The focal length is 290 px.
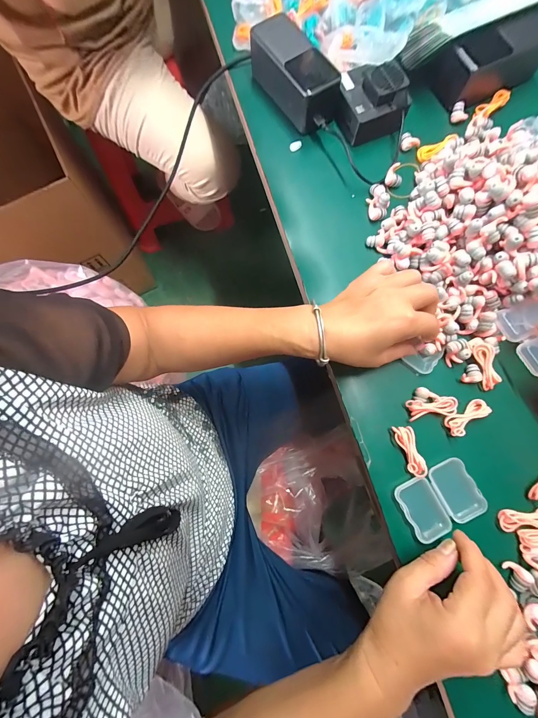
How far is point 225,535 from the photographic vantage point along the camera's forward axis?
1.185ft

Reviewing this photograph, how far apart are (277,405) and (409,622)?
314 mm

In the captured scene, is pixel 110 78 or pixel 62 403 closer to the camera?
pixel 62 403

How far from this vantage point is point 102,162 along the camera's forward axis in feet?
3.58

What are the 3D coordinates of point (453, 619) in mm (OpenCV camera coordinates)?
(128, 181, 197)

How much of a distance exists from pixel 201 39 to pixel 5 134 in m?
0.63

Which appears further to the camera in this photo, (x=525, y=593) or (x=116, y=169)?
(x=116, y=169)

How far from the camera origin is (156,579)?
23.6cm

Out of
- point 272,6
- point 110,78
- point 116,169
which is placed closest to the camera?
point 272,6

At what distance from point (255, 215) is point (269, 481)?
1.06 metres

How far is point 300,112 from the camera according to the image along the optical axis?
35.9 centimetres

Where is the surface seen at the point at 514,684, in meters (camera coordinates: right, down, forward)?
(0.215, 0.286, 0.248)

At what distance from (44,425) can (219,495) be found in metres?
0.23

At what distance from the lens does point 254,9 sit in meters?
0.39

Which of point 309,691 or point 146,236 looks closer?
point 309,691

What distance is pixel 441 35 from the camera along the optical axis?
0.34 meters

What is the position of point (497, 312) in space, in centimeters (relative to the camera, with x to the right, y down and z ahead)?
(24.1, -4.8, 30.9)

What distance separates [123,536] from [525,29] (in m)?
0.67

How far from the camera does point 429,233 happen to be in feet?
1.02

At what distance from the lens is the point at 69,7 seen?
452 millimetres

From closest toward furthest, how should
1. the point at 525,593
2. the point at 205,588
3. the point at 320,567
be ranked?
1. the point at 525,593
2. the point at 205,588
3. the point at 320,567

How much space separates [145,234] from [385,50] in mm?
994

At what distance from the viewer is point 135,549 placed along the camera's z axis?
22.2cm
